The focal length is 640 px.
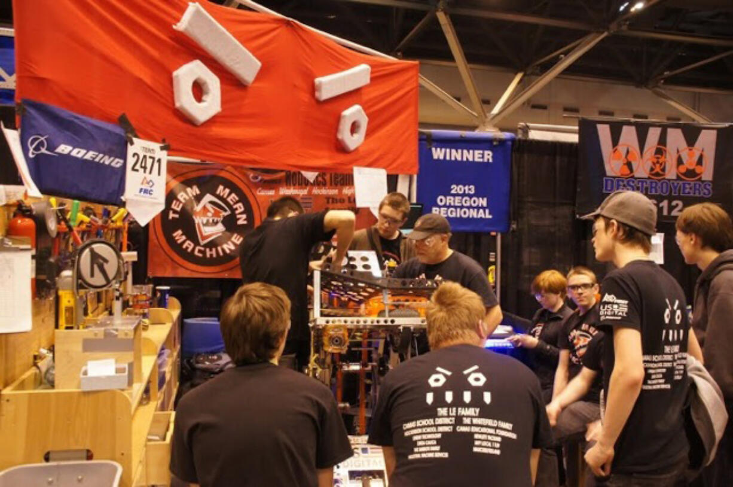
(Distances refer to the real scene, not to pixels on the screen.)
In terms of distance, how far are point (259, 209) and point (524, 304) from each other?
7.56ft

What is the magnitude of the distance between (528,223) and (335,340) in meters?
3.26

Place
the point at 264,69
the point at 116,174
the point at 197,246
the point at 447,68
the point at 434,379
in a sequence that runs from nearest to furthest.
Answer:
the point at 434,379 < the point at 116,174 < the point at 264,69 < the point at 197,246 < the point at 447,68

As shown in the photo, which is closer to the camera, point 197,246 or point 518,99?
point 197,246

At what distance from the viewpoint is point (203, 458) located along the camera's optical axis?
1.73 metres

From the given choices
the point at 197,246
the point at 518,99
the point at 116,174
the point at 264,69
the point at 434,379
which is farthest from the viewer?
the point at 518,99

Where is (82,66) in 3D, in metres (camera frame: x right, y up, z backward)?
(-1.25, 0.78, -2.83)

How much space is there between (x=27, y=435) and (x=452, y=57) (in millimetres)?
8204

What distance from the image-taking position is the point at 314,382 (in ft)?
6.05

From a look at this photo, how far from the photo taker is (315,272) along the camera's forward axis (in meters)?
2.66

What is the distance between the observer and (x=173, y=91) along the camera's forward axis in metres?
3.23

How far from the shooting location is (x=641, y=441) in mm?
2100

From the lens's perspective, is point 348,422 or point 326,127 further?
point 326,127

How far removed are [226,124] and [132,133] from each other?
606mm

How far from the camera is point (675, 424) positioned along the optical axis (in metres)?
2.17

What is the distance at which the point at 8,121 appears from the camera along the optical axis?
2.59 meters

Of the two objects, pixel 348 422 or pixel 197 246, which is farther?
pixel 197 246

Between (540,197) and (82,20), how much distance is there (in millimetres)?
3723

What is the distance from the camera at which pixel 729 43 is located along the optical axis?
833 centimetres

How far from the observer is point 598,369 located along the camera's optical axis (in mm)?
2650

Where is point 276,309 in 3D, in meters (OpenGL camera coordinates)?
(-0.26, -0.19, -1.88)

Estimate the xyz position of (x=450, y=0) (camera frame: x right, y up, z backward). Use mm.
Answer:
(897, 2595, -6855)

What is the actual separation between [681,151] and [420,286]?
3.69m
